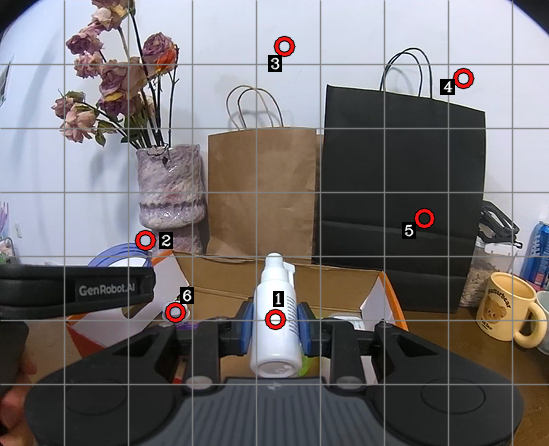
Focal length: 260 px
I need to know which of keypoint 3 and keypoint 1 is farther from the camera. Between keypoint 3 and keypoint 1, the more distant from the lens is keypoint 3.
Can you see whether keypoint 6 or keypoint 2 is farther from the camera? Between keypoint 6 and keypoint 2, the object deeper in the scene is keypoint 2.
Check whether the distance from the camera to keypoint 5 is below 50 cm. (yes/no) Yes.
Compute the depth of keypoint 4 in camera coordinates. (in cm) From the viewpoint of this photo, keypoint 4 is 30 cm away.
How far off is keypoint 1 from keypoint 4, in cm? Taking depth into account, keypoint 4 and keypoint 1 are 53 cm apart.
